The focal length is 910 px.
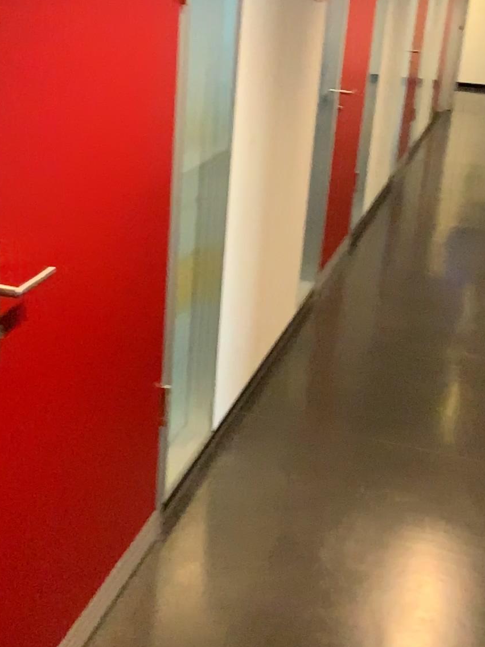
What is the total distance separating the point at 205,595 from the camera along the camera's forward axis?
97.3 inches

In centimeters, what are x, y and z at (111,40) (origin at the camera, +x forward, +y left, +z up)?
(180, 26, 57)

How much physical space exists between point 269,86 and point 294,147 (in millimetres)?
505

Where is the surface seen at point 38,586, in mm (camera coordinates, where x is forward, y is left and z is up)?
(1937, 426, -548)

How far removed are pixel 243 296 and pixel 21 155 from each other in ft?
5.68

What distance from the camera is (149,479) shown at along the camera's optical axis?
255 cm

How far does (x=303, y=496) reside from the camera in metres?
2.95

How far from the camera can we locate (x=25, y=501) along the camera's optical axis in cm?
181

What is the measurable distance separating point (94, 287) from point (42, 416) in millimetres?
301

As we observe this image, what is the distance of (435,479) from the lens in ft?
10.2

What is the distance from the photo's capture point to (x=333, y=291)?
4.77 metres

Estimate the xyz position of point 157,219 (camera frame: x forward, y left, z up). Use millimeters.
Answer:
(2241, 209, 258)

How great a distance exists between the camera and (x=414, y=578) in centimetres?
260

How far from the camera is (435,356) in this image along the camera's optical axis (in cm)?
409

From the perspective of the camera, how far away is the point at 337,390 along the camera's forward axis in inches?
145

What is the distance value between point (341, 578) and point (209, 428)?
802 mm
